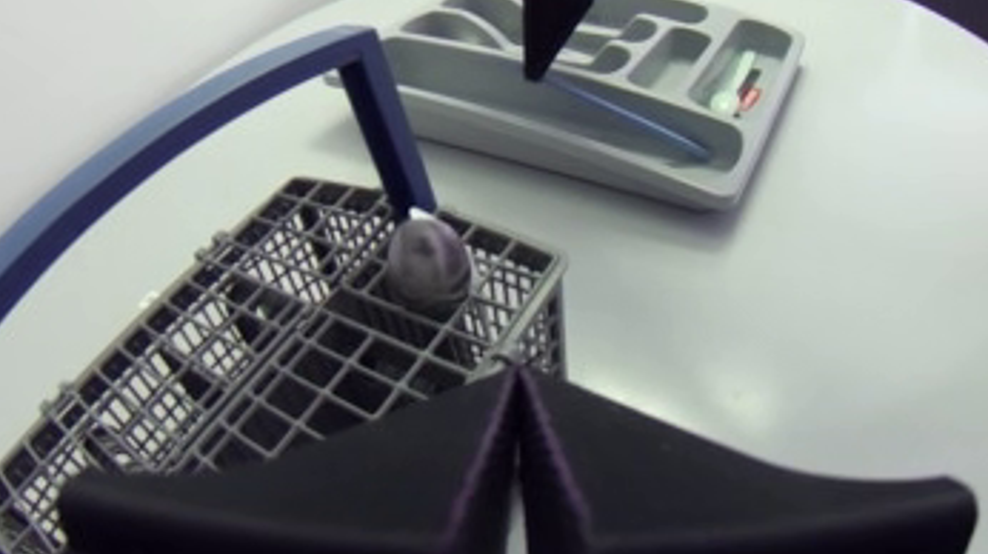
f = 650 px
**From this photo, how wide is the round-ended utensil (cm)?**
3.4 cm

